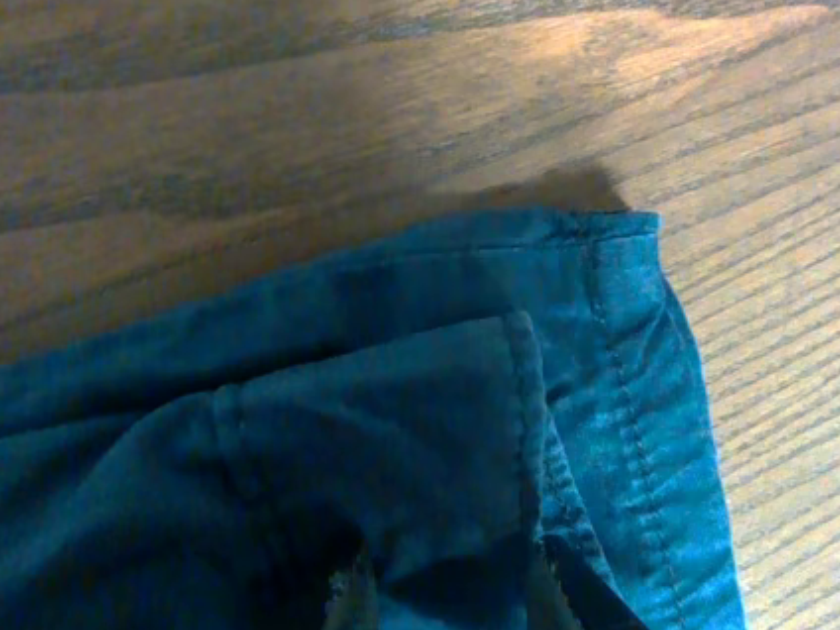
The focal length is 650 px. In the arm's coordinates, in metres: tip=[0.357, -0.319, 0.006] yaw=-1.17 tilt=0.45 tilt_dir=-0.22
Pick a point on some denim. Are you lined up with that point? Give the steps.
Denim: pixel (310, 430)
Going straight down, the gripper lands at: (438, 556)
Offset right in the picture ≈ -0.019 m
Offset up in the picture ≈ 0.020 m
Picture right, in the arm's axes = (cos(yaw), sin(yaw)) = (cos(-1.17), sin(-1.17)) = (0.390, -0.921)
Picture up, in the arm's axes = (-sin(yaw), cos(yaw)) = (0.921, 0.390)
Move = offset right × picture right + offset up × picture up = -0.019 × (0.390, -0.921) + 0.020 × (0.921, 0.390) = (0.011, 0.025) m
New position = tip + move = (0.357, -0.319) + (0.011, 0.025) = (0.368, -0.294) m
Length of the move = √(0.011² + 0.025²) = 0.027 m
Lined up (within 0.02 m)? 0.027 ≥ 0.02, so no
